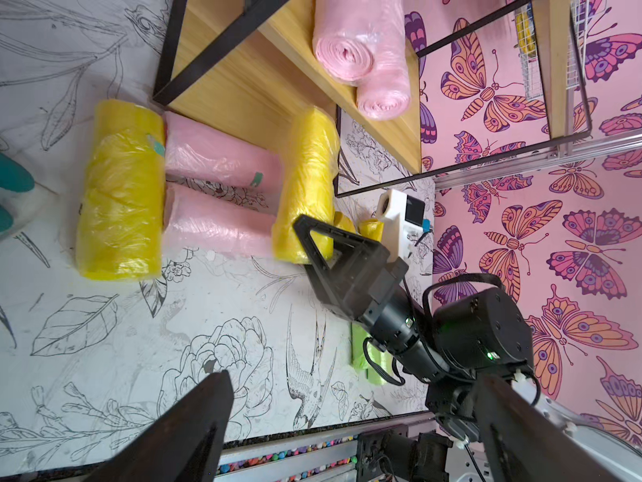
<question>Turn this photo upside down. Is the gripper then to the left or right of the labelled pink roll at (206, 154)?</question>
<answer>Left</answer>
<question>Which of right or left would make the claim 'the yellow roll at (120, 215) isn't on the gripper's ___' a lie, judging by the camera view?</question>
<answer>Left</answer>
